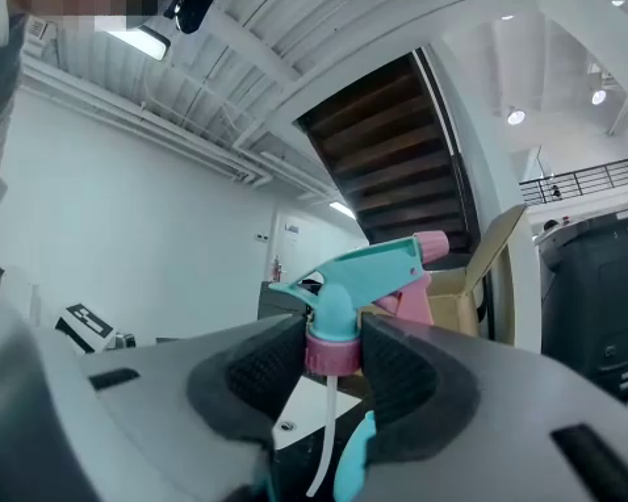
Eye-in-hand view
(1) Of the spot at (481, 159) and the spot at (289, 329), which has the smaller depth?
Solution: The spot at (289, 329).
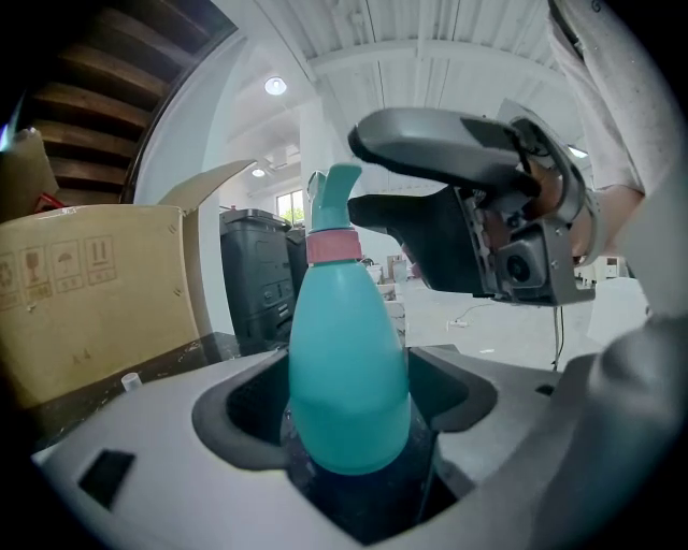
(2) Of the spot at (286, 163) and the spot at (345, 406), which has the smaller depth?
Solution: The spot at (345, 406).
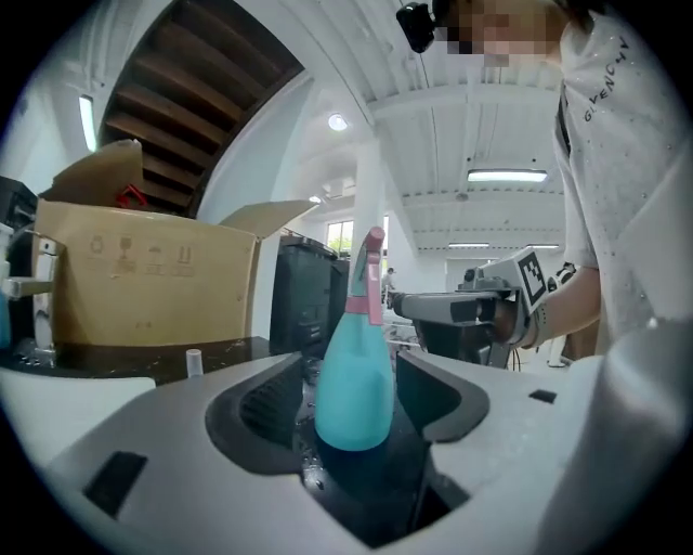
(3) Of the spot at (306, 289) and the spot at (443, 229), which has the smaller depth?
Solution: The spot at (306, 289).
